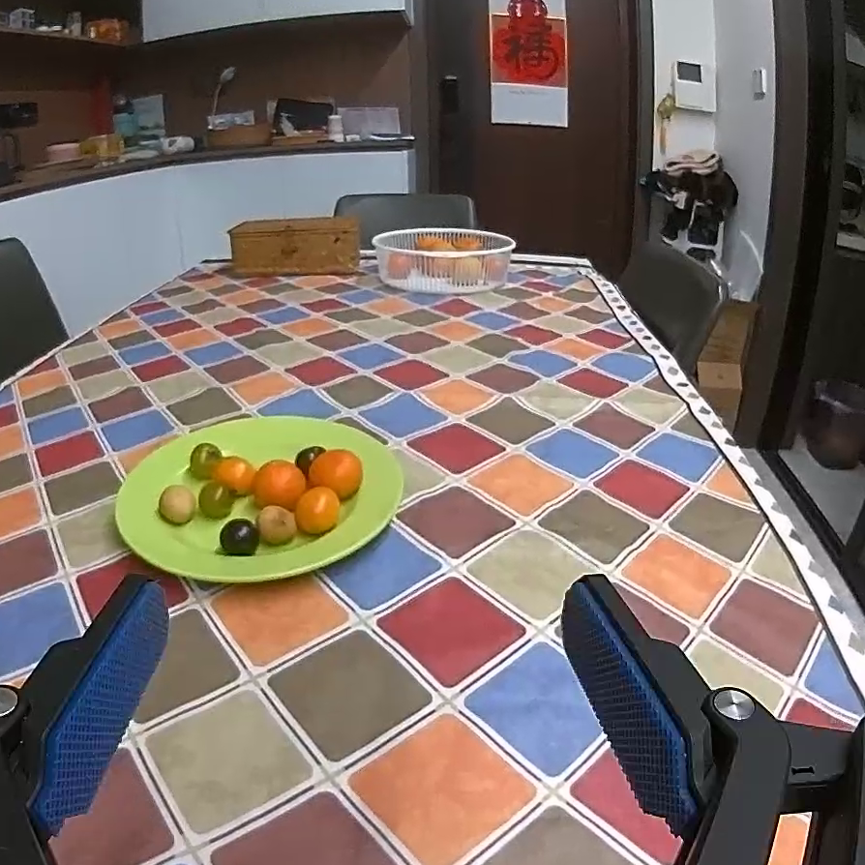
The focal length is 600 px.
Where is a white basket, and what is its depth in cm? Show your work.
Location: (444, 275)
Edge pixels: (376, 261), (510, 261)
Size in the image = 510 - 376 = 134 px
Actual size ~ 23.0 cm
Depth = focal length * actual size / size in the image = 600 * 23.0 / 134 = 103.0 cm
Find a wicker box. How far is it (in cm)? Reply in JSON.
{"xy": [294, 246], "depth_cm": 111.5}
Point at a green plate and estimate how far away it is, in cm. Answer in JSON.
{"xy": [173, 551], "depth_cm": 37.6}
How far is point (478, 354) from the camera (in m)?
0.724
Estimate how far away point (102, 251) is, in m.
1.638
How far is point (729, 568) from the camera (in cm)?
35.3
